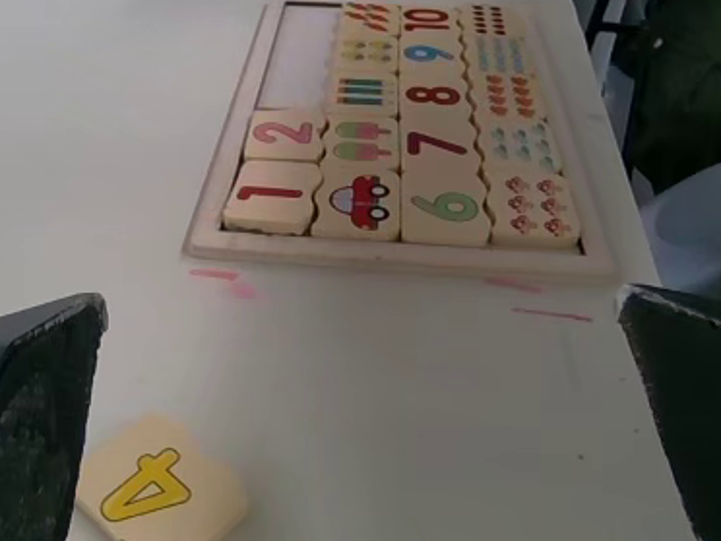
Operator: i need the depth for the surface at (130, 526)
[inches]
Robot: about 6.5 in
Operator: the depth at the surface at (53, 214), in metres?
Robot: about 0.247 m
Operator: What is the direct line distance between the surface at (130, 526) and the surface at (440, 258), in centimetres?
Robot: about 11.6 cm
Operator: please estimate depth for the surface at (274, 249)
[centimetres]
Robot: about 23.2 cm
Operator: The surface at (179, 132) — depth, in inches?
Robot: about 11.3 in
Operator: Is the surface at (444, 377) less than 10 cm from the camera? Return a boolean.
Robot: false
